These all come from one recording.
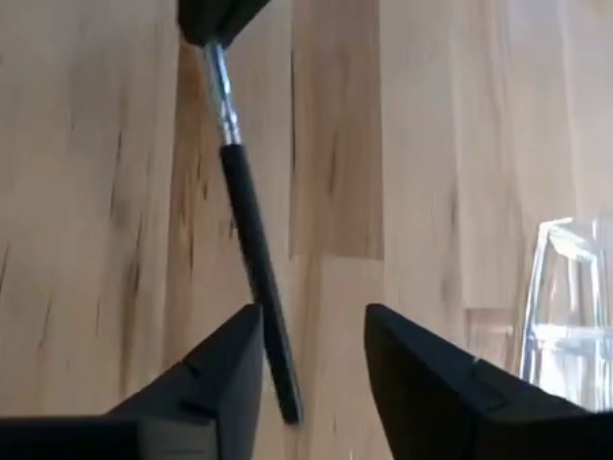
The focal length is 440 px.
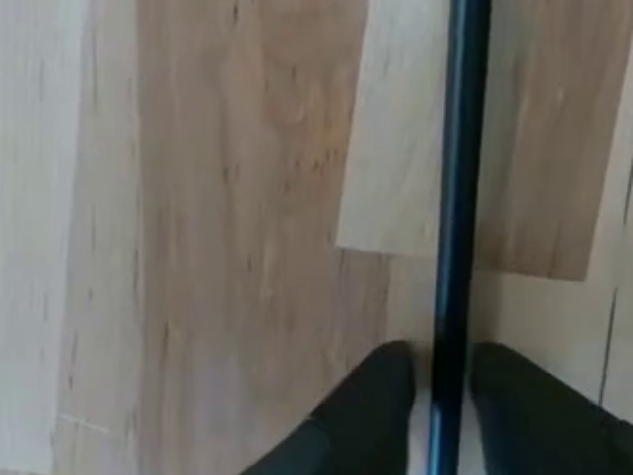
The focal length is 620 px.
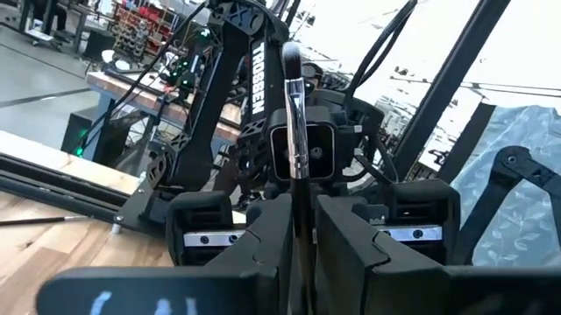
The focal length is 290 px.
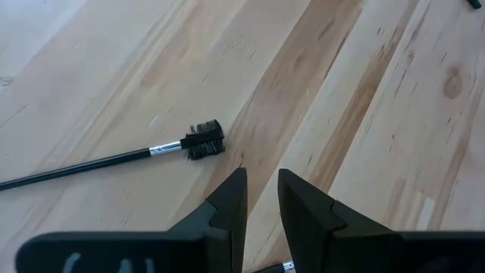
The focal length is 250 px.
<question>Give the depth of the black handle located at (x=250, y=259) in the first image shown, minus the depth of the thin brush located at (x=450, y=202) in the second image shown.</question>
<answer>26 mm</answer>
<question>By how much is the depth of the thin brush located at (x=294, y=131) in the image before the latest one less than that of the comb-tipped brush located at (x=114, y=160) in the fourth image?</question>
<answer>63 mm</answer>
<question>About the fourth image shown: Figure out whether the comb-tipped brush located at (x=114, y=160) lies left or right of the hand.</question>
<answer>left</answer>
